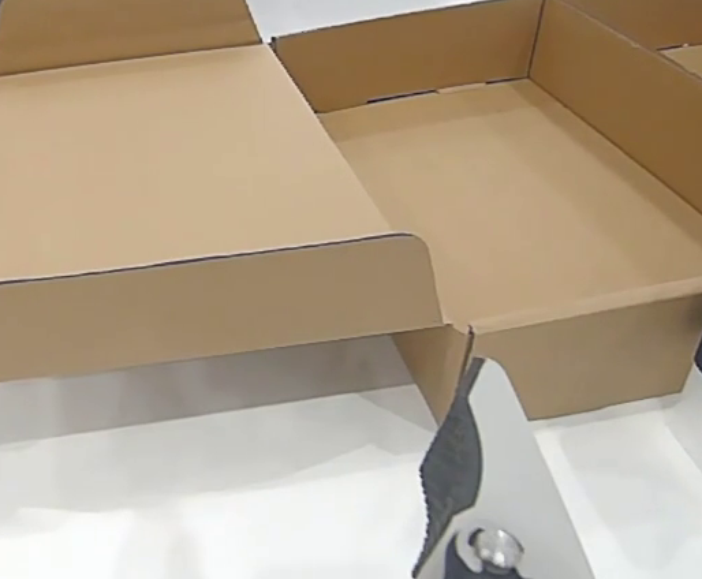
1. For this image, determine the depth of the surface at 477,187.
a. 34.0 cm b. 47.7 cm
b
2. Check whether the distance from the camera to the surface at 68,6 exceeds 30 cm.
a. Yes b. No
a
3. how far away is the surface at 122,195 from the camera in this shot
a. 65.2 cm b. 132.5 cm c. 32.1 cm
c
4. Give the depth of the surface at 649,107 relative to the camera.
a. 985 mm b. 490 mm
b
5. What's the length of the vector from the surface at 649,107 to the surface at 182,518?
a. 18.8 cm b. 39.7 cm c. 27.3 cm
b
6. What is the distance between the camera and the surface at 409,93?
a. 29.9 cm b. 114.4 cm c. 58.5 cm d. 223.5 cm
c
